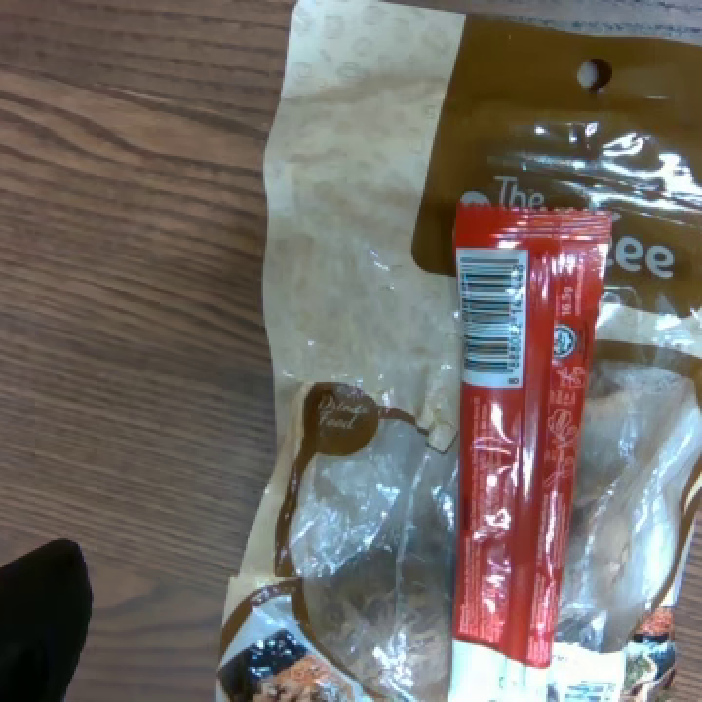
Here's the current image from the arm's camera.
How far are the fingers' ends from the thin red plastic stick packet at (533, 252) (inches)?
Answer: 3.0 inches.
